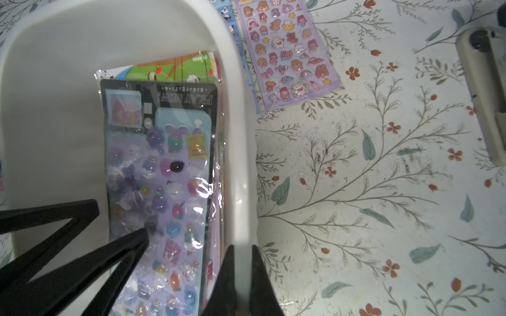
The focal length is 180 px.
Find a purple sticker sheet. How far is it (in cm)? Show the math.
Position in the image: (294, 68)
Edge pixels: (252, 56), (318, 35)
Apparent size = sqrt((318 - 252)^2 + (56 - 35)^2) = 69 px
True size ≈ 9.5 cm
Distance = focal length * true size / apparent size = 180 * 9.5 / 69 = 24.8 cm
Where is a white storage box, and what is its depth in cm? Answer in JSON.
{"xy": [76, 37], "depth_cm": 10.9}
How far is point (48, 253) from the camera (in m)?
0.100
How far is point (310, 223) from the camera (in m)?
0.198
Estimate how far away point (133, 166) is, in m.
0.121
